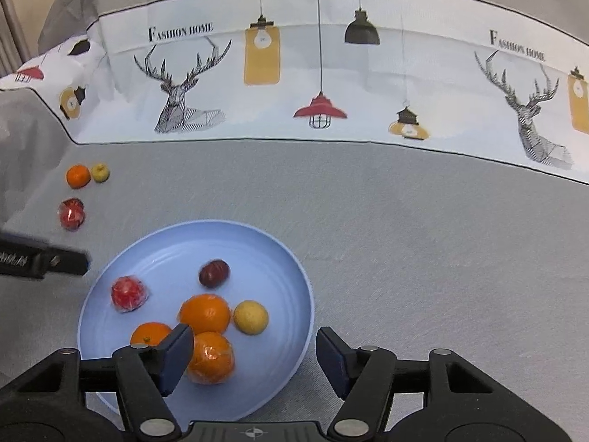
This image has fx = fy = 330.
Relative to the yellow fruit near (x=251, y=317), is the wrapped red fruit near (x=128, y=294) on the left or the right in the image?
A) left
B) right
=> A)
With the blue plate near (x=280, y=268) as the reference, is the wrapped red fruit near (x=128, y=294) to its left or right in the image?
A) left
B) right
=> A)
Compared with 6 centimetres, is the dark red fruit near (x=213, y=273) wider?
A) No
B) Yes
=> A)
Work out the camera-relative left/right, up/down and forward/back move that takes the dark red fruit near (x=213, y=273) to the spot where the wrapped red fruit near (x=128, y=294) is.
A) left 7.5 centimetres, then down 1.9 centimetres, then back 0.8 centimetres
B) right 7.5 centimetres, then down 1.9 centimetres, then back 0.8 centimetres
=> A)
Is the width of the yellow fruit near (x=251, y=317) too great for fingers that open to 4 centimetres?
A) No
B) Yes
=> A)
